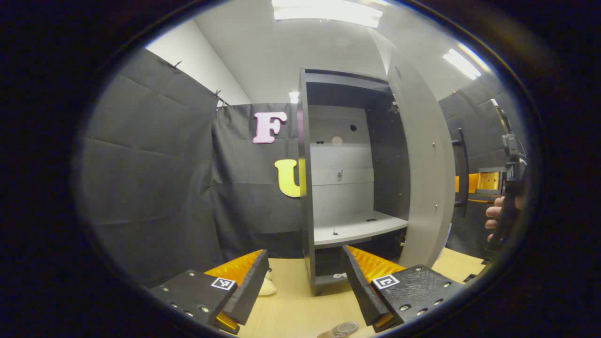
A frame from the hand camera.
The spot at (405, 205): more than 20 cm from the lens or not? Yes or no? Yes
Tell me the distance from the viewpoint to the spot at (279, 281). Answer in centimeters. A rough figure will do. Seen from the camera, the spot at (279, 281) lies at a depth of 58 cm.
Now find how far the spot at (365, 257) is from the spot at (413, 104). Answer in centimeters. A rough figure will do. The vector from the spot at (413, 104) to the spot at (365, 257) has a length of 59 cm.
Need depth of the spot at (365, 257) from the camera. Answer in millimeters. Measured from the camera, the spot at (365, 257) is 113 mm away.
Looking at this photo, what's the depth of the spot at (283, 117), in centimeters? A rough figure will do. In camera coordinates, the spot at (283, 117) has a depth of 130 cm.
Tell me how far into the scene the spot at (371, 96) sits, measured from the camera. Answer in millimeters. Relative to the camera, the spot at (371, 96) sits at a depth of 605 mm.
